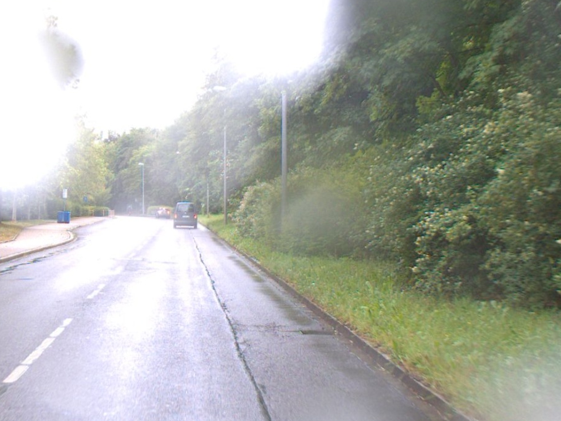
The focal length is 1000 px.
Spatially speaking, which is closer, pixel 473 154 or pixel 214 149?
pixel 473 154

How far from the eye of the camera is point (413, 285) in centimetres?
1478

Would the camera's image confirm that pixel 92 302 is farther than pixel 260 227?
No

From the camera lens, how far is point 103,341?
11099 millimetres

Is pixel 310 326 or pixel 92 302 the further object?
pixel 92 302

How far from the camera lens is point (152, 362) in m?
9.76

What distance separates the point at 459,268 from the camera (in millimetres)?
13418

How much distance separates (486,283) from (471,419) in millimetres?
5968

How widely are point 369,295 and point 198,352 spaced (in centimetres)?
398

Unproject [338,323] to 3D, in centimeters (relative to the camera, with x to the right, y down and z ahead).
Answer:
(77, 144, 1345)

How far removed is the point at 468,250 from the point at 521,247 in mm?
1478

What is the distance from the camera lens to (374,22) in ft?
54.2

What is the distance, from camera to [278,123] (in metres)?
30.0

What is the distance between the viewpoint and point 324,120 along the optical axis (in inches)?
1165

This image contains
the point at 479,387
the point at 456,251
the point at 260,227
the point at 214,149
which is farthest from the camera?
the point at 214,149

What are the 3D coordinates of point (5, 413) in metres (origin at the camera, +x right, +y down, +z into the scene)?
(-2.00, 1.42, 7.15)

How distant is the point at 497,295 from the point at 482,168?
67.6 inches

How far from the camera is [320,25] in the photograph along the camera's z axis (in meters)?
15.6

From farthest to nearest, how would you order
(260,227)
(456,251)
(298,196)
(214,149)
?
(214,149), (260,227), (298,196), (456,251)

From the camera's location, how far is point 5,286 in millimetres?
18463

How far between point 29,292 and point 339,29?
270 inches

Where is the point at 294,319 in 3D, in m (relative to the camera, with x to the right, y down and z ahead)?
(0.18, 1.43, 13.82)

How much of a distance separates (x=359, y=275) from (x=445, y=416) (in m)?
8.83
